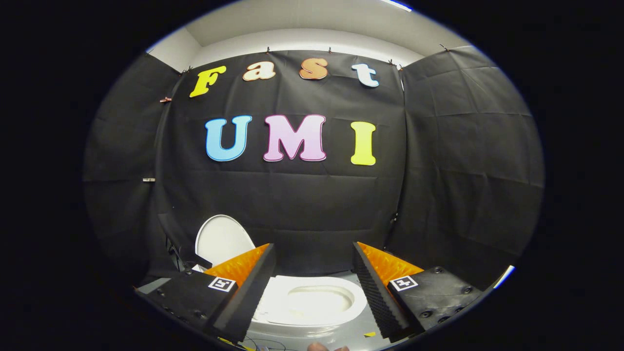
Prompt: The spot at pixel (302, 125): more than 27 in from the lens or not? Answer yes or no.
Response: Yes

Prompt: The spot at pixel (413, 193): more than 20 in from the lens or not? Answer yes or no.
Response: Yes

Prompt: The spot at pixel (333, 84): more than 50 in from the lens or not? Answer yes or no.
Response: No

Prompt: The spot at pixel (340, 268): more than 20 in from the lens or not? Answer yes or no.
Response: Yes

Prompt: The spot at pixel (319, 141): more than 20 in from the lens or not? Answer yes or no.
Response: Yes

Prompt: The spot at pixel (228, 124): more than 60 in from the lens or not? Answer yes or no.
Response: No

